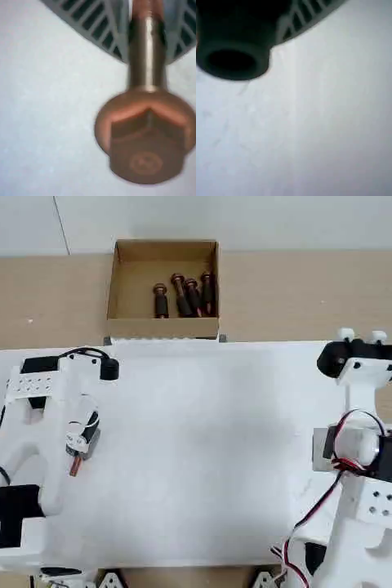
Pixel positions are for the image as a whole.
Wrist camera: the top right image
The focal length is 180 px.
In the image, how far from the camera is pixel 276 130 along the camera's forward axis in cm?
25.4

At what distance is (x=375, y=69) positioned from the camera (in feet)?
0.774

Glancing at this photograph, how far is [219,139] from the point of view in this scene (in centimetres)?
25.8

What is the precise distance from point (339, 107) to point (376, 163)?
94 mm

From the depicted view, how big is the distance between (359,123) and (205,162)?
0.215 m

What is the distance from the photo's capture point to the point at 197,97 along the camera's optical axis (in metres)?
0.251

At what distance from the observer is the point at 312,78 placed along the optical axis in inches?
9.52

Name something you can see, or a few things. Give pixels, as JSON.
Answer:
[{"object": "dark sleeve", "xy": [231, 59]}]

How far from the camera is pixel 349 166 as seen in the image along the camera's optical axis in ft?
0.835

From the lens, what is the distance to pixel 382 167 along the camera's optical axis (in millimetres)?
252

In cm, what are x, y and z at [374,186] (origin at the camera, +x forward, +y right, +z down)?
(25.6, 11.3, 12.3)

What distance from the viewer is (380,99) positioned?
0.240 m

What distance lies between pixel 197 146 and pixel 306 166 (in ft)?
0.496

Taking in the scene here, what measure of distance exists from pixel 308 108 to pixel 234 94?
0.328ft

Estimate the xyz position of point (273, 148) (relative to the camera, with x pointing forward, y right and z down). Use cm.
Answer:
(25.7, -2.8, 6.9)
